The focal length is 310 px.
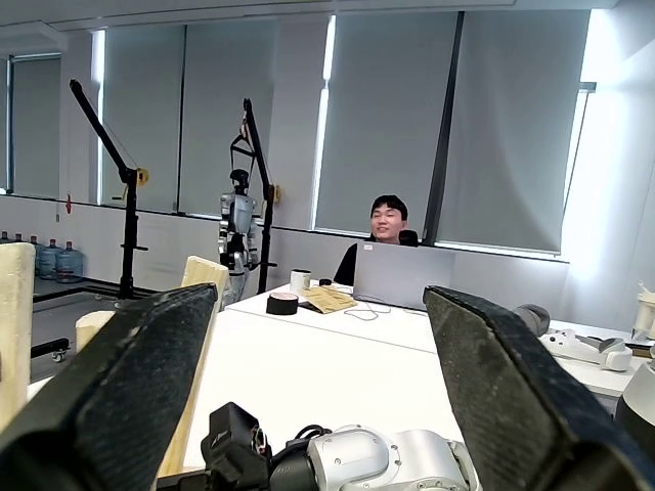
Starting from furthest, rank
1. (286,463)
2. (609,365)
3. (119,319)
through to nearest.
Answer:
(609,365)
(286,463)
(119,319)

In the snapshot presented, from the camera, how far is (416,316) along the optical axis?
40.33 inches

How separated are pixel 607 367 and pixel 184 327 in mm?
1017

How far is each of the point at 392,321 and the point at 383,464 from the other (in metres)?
0.728

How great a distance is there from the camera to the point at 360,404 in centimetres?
49.6

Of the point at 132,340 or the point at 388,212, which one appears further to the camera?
the point at 388,212

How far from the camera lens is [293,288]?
1061 millimetres

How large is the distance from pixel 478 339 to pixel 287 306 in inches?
32.09

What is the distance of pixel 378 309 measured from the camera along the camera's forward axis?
105.2cm

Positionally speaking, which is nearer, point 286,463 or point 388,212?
point 286,463

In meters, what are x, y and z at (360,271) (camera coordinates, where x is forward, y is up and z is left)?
(1.098, -0.017, -0.115)

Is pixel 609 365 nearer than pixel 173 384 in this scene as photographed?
No

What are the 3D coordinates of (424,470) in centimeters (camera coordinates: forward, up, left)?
(22.8, -14.9, -7.0)

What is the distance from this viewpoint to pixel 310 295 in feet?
3.322

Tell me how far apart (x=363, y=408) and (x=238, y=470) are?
31.0 cm

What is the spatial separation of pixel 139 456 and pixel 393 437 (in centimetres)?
23.4

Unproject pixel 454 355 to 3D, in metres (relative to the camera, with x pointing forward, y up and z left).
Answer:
(0.079, -0.022, -0.032)

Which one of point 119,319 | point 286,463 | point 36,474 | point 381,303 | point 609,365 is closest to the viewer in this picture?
point 36,474

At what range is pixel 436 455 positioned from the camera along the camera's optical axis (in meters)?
0.237

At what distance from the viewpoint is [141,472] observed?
0.061 metres

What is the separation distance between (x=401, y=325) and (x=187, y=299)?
880 millimetres

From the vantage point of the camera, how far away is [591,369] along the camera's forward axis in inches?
29.42

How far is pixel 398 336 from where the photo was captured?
82.6 cm
